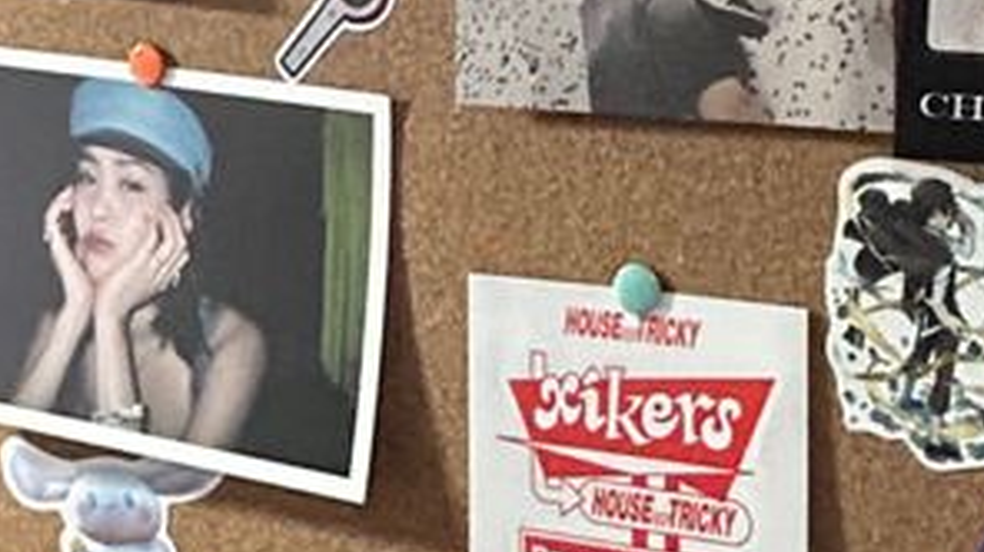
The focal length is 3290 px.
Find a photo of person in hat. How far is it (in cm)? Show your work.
Location: (134, 280)
Edges: (114, 78), (154, 437)
Span in the image = sqrt((154 - 114)**2 + (437 - 78)**2) = 361 px
Physical span ~ 8.7 cm
Depth = focal length * physical span / span in the image = 3290 * 8.7 / 361 = 79.3 cm
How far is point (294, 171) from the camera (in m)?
0.76
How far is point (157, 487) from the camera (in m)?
0.80
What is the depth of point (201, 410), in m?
0.78
